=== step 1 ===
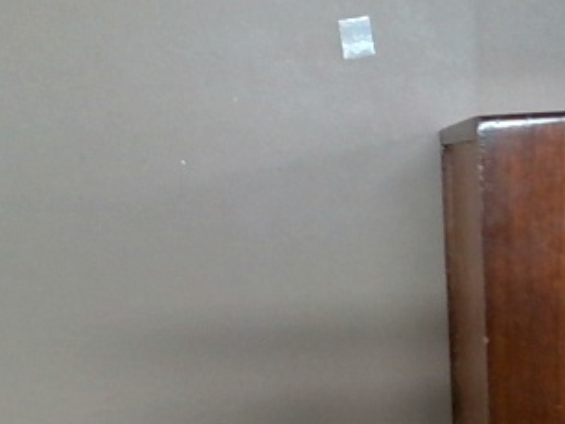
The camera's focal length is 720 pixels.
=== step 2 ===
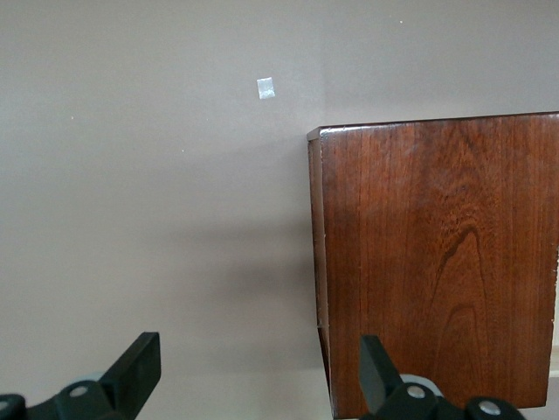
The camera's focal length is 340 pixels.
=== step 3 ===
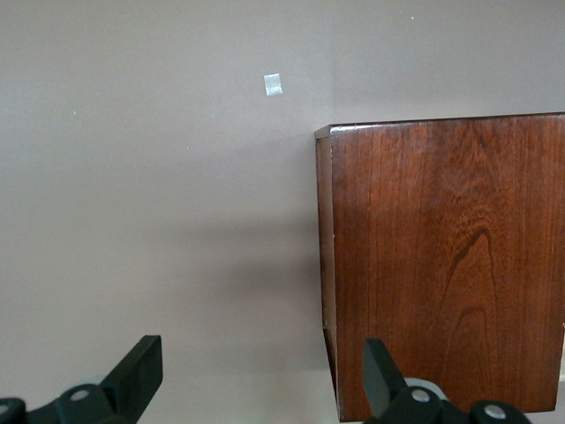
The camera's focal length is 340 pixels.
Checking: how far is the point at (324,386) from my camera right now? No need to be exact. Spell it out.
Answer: Sixty-three centimetres.
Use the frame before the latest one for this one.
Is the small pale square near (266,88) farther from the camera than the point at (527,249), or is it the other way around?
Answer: The small pale square near (266,88).
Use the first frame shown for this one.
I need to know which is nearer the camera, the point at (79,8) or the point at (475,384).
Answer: The point at (475,384).
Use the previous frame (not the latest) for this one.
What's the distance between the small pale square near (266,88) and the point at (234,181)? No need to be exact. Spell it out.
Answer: Sixteen centimetres.
